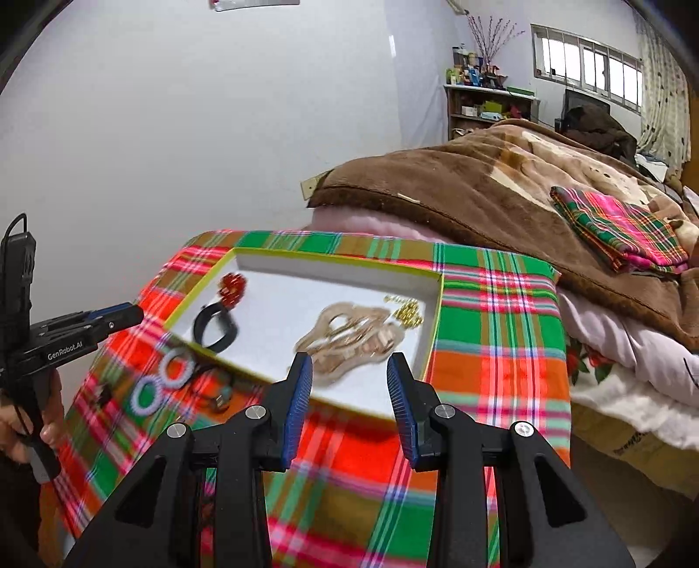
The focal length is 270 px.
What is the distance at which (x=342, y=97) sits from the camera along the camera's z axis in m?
1.044

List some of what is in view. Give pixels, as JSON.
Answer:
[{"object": "gold chain", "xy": [406, 313]}, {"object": "yellow-rimmed white tray", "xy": [434, 304]}, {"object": "red bead bracelet", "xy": [232, 286]}, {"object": "black band", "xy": [216, 328]}]

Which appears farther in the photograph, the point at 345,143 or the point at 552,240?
the point at 345,143

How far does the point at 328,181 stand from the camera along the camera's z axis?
500 millimetres

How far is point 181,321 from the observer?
27.8 centimetres

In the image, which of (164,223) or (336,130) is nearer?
(164,223)

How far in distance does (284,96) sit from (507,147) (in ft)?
2.796

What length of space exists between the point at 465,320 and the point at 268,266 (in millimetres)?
245

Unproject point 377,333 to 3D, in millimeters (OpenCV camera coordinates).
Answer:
(24, 32, 211)

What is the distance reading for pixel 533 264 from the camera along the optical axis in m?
0.281

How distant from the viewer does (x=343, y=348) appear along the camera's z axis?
202 millimetres

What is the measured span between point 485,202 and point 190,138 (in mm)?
903

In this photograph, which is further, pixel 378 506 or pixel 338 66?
pixel 338 66

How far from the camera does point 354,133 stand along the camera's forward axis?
120.0 cm

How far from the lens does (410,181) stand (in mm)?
438

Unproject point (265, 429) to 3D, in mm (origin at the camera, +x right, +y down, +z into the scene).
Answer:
(-25, 42, 72)

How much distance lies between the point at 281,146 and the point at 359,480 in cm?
113.3

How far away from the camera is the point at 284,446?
6.8 cm
